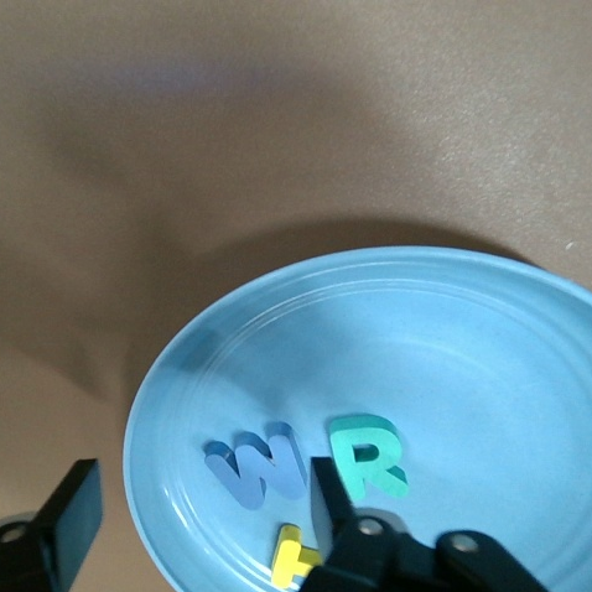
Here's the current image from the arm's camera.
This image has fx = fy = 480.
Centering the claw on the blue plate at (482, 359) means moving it ten centimetres right and four centimetres up.
